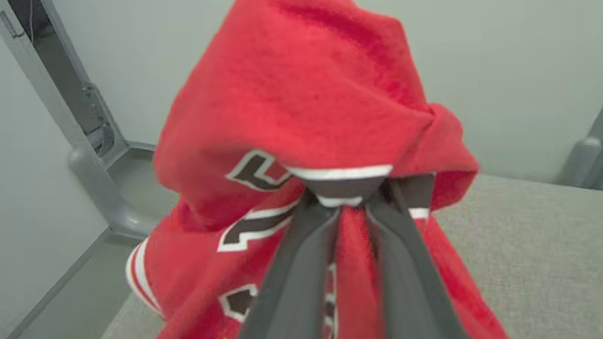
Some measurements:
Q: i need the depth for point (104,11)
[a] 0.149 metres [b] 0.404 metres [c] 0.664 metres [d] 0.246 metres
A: c
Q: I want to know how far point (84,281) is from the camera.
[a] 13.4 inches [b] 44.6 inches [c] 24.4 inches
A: c
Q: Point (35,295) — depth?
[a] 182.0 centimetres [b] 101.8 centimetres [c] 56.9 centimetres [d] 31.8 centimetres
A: c
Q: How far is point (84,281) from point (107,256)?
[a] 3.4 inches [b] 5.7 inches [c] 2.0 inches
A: c
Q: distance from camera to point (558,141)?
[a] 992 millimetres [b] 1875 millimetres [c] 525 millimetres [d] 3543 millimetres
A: c
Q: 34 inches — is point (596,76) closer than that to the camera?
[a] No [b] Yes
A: b
